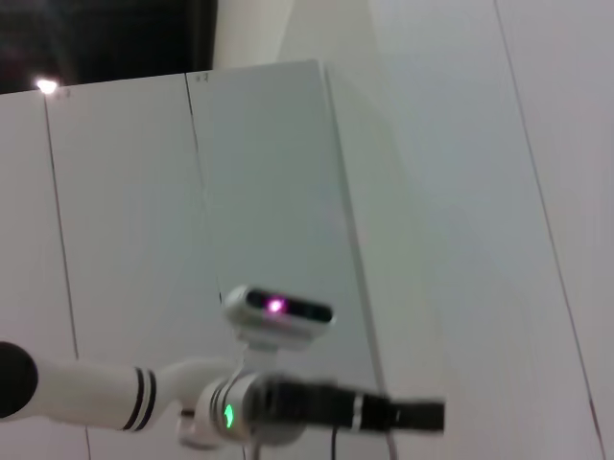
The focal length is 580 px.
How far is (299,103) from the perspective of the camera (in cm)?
156.8

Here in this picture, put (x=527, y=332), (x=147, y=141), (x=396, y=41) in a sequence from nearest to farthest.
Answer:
(x=527, y=332) < (x=396, y=41) < (x=147, y=141)

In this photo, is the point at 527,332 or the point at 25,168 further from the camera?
the point at 25,168

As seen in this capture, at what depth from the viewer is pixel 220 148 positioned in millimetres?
1513

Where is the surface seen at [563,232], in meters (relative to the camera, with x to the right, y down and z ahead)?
(0.291, 0.000, 0.682)

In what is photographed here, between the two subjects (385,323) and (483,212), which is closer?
(483,212)

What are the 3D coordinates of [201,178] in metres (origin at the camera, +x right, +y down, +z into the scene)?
(-0.286, -0.137, 1.489)

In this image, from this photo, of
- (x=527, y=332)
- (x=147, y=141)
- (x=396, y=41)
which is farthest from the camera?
(x=147, y=141)

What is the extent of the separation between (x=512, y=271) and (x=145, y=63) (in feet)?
13.040

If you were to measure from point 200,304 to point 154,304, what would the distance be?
4.18 inches

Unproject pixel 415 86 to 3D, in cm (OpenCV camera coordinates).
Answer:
(17.9, -25.5, 102.0)

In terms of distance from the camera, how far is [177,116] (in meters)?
1.517

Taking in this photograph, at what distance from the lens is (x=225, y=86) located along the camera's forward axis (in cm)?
155.9

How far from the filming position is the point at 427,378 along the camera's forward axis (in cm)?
112.1

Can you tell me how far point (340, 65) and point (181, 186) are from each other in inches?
19.54

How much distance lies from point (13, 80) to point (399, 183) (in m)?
3.918

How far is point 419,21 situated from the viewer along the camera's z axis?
0.977 metres

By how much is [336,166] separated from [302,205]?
0.144 m

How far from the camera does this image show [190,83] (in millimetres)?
1542

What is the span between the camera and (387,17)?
110.4 cm

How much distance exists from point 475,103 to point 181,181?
0.858m

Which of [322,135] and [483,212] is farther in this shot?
[322,135]

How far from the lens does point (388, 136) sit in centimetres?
117.2
